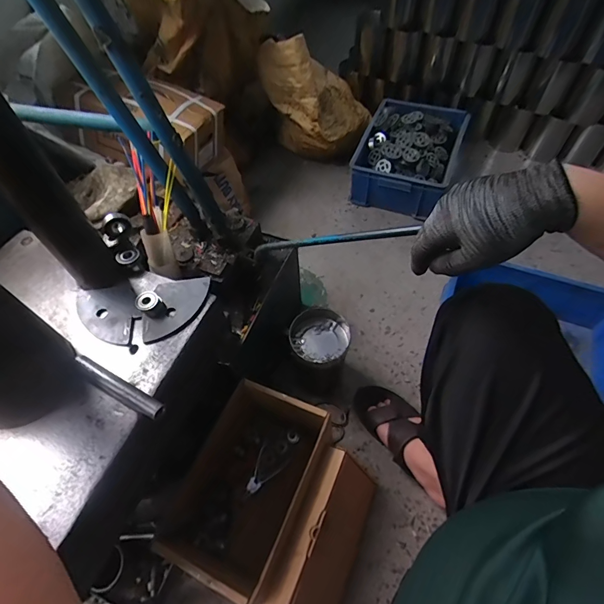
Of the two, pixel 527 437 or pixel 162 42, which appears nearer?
pixel 527 437

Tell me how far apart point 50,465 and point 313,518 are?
40.3cm

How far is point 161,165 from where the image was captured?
61.5cm

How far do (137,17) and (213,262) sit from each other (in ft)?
2.637

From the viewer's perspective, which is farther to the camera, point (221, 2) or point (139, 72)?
point (221, 2)

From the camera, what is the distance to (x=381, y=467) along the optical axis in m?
0.852

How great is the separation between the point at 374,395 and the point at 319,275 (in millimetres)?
399

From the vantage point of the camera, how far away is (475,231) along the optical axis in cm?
35.2

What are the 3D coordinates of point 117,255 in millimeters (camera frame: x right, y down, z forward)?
(-281, -71, 587)

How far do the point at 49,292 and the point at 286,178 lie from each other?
107.3cm

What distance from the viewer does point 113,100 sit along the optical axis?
1.716 ft

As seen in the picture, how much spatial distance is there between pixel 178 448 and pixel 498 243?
2.395 ft

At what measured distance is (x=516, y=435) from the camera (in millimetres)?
421

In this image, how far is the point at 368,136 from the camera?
4.192 feet

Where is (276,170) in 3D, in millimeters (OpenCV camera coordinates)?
(-99, -516, 1512)

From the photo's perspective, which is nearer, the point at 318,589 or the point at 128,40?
the point at 318,589

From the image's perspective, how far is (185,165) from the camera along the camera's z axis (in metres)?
0.582

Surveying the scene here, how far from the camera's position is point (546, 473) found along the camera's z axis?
41.0 cm

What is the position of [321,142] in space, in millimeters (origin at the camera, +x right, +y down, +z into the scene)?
(63, -529, 1281)

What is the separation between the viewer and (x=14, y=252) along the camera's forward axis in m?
0.628

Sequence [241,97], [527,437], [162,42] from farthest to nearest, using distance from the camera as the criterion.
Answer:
[241,97] > [162,42] > [527,437]

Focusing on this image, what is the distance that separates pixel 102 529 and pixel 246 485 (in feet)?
0.885

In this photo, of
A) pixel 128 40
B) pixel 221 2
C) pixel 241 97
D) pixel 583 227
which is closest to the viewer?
pixel 583 227
